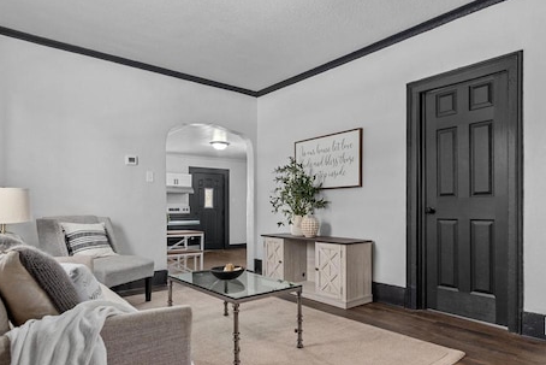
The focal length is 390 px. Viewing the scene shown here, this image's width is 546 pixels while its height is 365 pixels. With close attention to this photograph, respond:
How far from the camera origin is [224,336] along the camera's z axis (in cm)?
278

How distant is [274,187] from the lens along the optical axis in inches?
205

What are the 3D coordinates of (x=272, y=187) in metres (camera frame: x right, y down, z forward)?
(0.01, 0.07, 5.26)

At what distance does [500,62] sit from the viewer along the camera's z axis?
290 cm

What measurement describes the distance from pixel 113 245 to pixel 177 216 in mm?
5330

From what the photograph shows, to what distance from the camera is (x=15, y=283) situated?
133 cm

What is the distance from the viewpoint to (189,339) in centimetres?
140

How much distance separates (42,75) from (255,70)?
2140 millimetres

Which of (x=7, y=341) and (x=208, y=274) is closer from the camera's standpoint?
(x=7, y=341)

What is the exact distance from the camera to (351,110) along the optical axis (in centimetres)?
418

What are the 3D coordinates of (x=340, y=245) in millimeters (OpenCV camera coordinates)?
(644, 591, 3564)

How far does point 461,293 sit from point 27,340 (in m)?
3.03

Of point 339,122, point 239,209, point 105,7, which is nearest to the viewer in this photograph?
point 105,7

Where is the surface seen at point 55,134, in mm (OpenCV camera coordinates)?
(-2121, -458, 4143)

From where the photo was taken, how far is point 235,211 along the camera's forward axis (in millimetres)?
10027

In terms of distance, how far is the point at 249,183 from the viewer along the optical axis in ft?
18.2

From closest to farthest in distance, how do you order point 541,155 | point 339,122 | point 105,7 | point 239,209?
point 541,155 → point 105,7 → point 339,122 → point 239,209

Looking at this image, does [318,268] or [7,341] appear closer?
[7,341]

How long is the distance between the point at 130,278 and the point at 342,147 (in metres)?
2.46

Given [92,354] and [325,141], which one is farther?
[325,141]

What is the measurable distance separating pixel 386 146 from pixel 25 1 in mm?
3269

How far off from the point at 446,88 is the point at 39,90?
3.83 m

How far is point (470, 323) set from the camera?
2925mm
